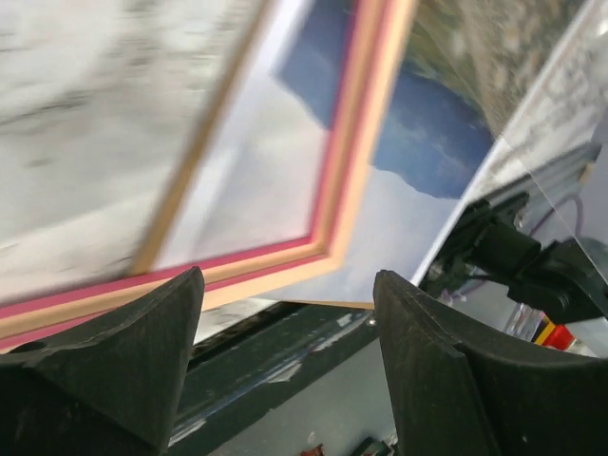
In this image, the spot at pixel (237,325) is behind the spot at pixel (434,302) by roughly 17 centimeters.
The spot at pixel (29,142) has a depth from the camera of 14 centimeters.
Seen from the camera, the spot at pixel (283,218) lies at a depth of 24 centimeters.
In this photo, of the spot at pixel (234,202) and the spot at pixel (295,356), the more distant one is the spot at pixel (295,356).
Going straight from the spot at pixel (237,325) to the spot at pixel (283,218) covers 9 centimeters.
